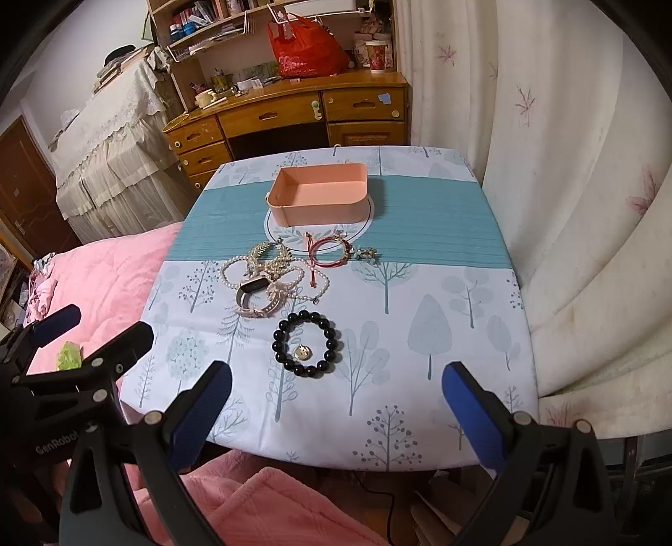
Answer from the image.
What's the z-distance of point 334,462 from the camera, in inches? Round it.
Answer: Approximately 10 inches.
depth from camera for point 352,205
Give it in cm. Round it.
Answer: I'd estimate 40 centimeters.
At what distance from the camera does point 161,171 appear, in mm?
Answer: 1075 millimeters from the camera.
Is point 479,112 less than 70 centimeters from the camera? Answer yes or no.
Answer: Yes
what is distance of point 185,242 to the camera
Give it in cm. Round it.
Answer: Its depth is about 48 centimeters.
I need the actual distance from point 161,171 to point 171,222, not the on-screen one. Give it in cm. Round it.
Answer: Estimated: 36 centimeters.
